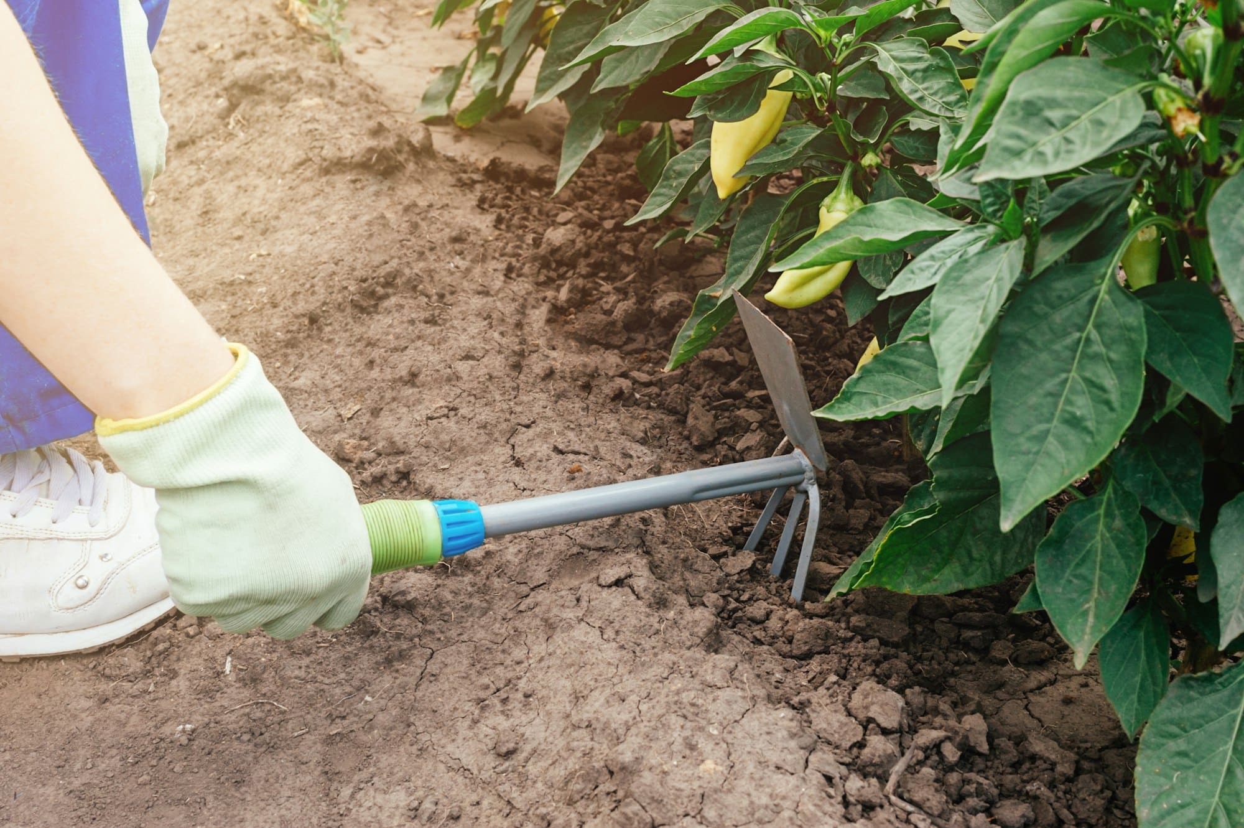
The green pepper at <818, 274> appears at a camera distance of 848 mm.
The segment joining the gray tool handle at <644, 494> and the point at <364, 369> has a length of 315 mm.
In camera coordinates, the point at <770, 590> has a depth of 910 mm.
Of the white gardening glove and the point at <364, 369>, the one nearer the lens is the white gardening glove.
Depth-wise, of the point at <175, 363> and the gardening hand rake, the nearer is the point at <175, 363>.
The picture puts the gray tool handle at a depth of 864 mm.
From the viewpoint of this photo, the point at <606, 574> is 906 mm away.
